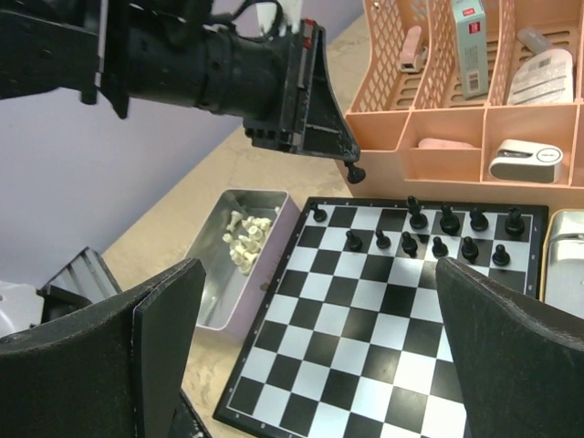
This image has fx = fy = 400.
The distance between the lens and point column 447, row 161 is 16.7 inches.
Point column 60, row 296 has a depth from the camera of 16.5 inches.
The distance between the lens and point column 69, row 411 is 2.9 inches.
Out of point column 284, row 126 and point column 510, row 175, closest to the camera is point column 284, row 126.
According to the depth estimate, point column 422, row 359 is 13.4 inches from the camera.
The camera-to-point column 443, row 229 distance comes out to 15.9 inches.
